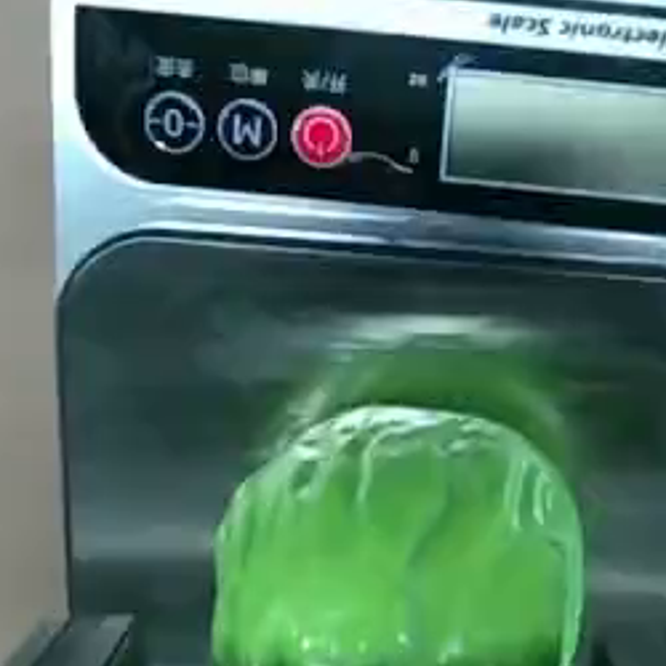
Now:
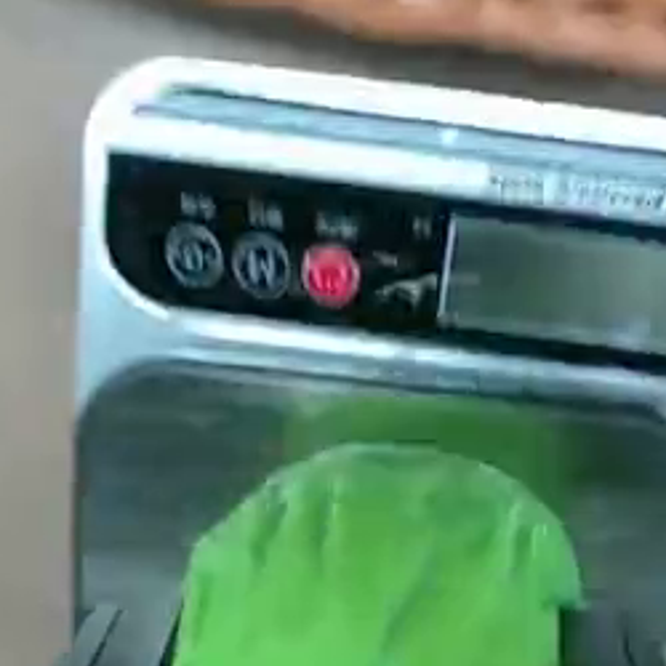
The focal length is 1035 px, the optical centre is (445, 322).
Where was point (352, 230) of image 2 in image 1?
[343, 85]
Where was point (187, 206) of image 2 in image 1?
[164, 66]
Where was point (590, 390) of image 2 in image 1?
[603, 255]
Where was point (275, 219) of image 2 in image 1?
[259, 77]
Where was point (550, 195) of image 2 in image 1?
[555, 37]
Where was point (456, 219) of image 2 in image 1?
[455, 71]
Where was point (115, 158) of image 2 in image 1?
[83, 12]
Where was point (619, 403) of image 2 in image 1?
[636, 267]
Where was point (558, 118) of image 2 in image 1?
out of view
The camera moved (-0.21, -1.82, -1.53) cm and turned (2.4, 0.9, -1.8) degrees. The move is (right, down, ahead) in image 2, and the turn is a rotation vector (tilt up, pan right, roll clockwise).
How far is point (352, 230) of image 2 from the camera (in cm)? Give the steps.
Same point in image 1: (343, 85)
Lens distortion: small
Corrected for the turn = (343, 85) rotated by (-2.4, -0.9, 1.8) degrees = (334, 127)
Shift in y = 127 - 230 = -103 px
Pixels from centre = 127 - 322 = -195 px
Depth = (focal length * move down - pixels from centre * move ahead) / shift = (1035 * (-1.82) - (-195) * (-1.53)) / (-103) = (-1883.7 - 298.35) / (-103) = -2182.05 / (-103) = 21.2 cm
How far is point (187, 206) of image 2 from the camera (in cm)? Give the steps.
Same point in image 1: (164, 66)
Lens distortion: small
Corrected for the turn = (164, 66) rotated by (-2.4, -0.9, 1.8) degrees = (157, 102)
Shift in y = 102 - 206 = -104 px
Pixels from centre = 102 - 322 = -220 px
Depth = (focal length * move down - pixels from centre * move ahead) / shift = (1035 * (-1.82) - (-220) * (-1.53)) / (-104) = (-1883.7 - 336.6) / (-104) = -2220.3 / (-104) = 21.3 cm
